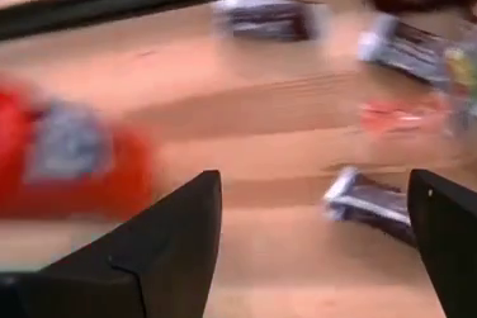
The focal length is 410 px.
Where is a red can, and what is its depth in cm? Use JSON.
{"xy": [10, 155], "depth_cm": 16.1}
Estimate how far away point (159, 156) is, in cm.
27.0
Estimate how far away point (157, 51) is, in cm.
29.0
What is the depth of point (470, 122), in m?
0.21
